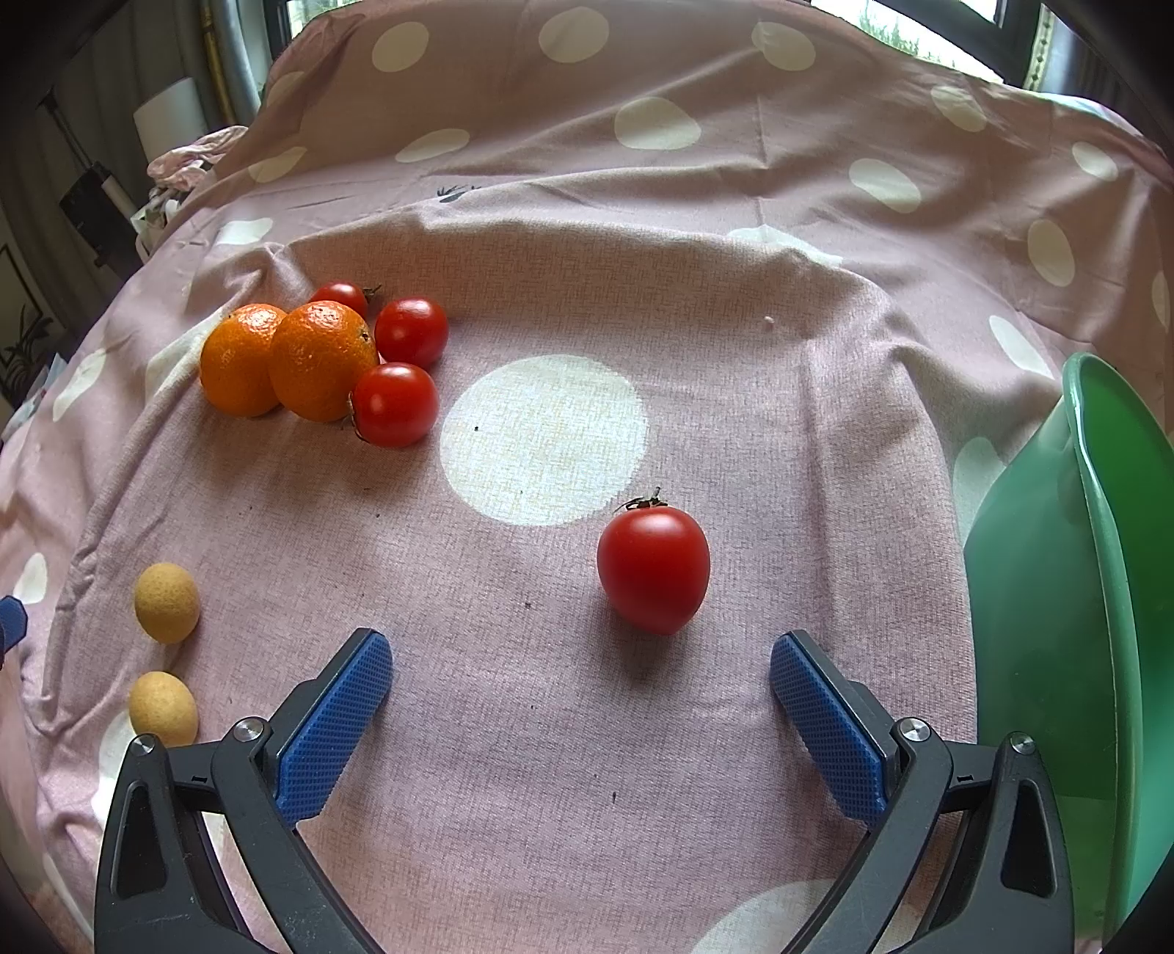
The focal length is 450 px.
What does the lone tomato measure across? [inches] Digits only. 1.1
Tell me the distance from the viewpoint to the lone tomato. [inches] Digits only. 3.9
